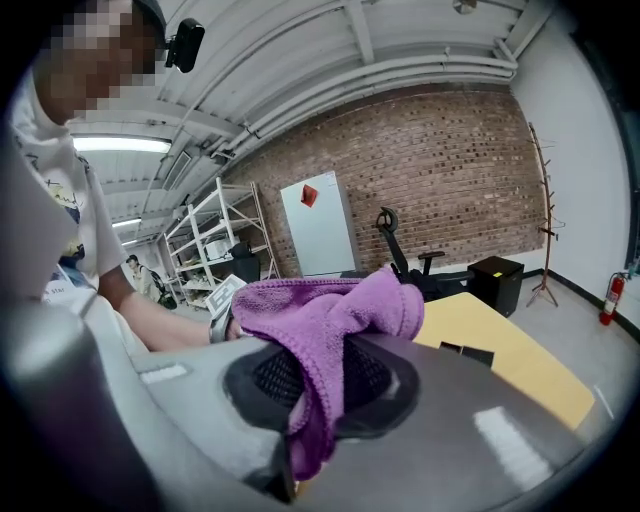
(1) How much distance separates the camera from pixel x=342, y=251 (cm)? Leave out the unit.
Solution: 118.1
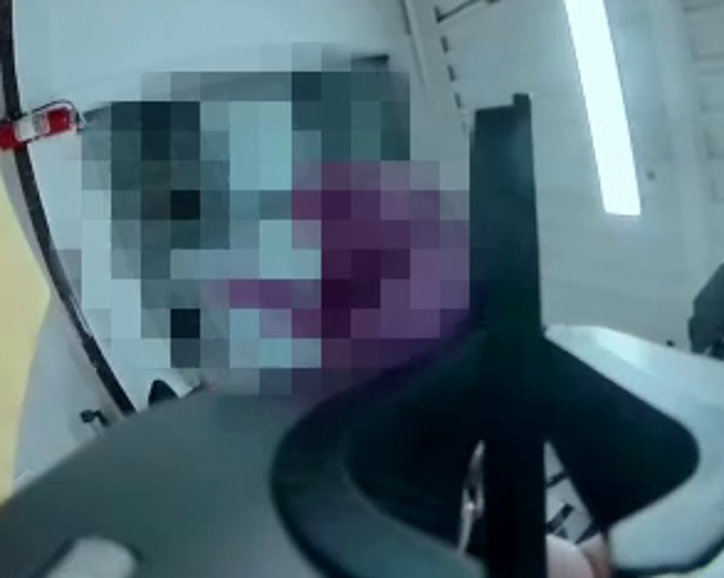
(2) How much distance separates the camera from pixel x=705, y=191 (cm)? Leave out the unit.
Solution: 112.0
